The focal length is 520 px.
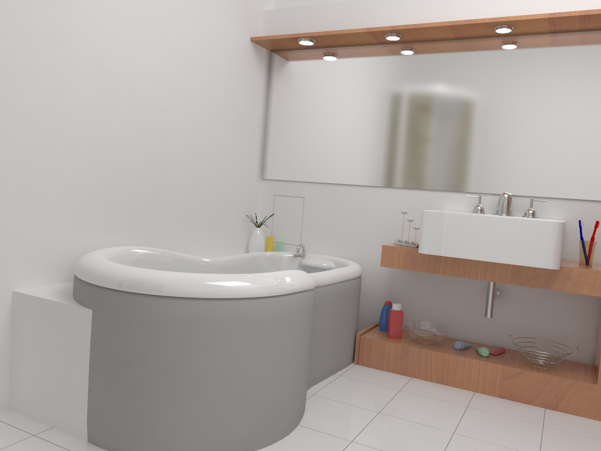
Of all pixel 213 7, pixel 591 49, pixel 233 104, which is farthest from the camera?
pixel 233 104

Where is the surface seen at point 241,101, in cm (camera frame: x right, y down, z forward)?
(-38, -80, 337)

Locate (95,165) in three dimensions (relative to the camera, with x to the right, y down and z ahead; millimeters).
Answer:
(-941, -276, 2388)

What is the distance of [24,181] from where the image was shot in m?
2.09

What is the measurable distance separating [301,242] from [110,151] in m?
1.50

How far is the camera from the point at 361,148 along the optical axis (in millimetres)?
3336

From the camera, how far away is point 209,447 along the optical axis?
1841mm

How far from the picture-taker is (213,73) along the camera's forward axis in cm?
309

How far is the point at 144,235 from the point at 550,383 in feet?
7.11

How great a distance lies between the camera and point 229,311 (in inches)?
71.8

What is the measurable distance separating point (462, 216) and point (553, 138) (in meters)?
0.78

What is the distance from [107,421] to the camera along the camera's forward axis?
185 cm

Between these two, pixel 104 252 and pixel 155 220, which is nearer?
pixel 104 252

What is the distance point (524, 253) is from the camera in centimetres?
241

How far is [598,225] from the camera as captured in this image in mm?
2657

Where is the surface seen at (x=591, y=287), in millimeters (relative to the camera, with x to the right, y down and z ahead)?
(1373, 292, 2457)

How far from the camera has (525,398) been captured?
2601 mm

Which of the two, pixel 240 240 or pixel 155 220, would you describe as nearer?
pixel 155 220

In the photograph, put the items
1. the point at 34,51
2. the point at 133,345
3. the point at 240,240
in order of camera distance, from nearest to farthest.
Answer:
the point at 133,345 → the point at 34,51 → the point at 240,240

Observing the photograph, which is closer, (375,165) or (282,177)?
(375,165)

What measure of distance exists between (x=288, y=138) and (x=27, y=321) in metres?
2.07

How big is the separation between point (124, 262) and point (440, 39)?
2.17 metres

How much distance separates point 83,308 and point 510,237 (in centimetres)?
187
